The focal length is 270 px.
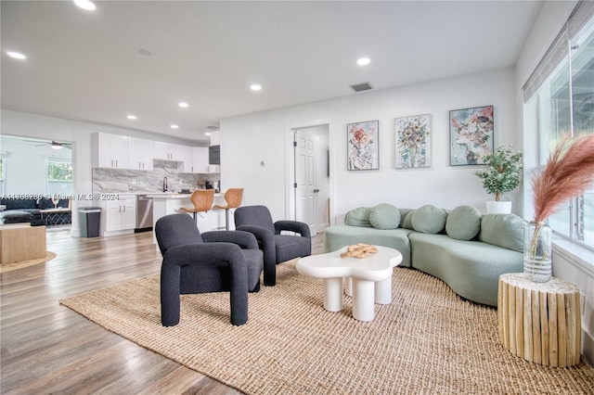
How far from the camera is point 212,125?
6609 mm

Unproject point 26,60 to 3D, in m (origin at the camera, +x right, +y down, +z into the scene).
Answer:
(-3.19, -1.61, 3.21)

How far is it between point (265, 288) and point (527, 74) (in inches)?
140

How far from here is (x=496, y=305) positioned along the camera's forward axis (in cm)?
216

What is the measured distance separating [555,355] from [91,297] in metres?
3.42

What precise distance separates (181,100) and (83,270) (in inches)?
118

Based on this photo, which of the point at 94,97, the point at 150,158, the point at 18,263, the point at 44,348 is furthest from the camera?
the point at 150,158

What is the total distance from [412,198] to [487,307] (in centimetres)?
209

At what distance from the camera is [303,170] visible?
555 cm

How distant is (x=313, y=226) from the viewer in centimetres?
595

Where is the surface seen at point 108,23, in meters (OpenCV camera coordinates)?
(-1.74, -1.61, 2.52)

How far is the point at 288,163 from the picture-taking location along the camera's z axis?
5.22m

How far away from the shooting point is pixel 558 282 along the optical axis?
1575 millimetres

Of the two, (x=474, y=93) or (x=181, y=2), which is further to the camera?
(x=474, y=93)

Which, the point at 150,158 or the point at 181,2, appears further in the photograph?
the point at 150,158

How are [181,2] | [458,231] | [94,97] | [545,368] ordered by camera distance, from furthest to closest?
[94,97]
[458,231]
[181,2]
[545,368]

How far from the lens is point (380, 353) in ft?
5.21

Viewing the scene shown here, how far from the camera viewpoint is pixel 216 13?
2.40 m

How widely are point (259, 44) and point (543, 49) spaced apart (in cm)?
264

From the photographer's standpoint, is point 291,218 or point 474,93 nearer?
point 474,93

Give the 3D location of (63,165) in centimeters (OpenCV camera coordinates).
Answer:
(-897, -123, 1047)

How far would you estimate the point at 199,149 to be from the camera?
8.34 meters

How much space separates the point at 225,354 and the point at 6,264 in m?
4.06
